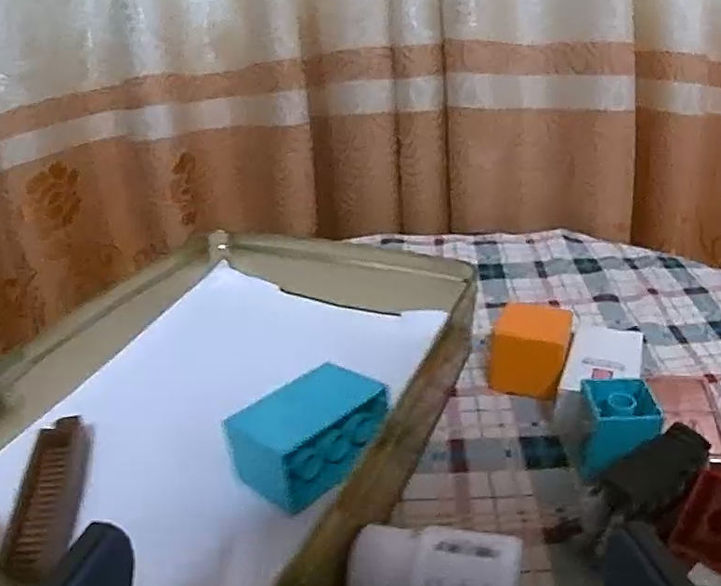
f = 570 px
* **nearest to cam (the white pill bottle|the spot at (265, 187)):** The white pill bottle
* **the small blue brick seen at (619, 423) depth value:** 21.1 cm
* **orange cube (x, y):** (532, 348)
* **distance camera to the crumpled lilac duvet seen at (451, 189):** Not in frame
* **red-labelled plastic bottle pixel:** No red-labelled plastic bottle visible
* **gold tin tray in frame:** Y
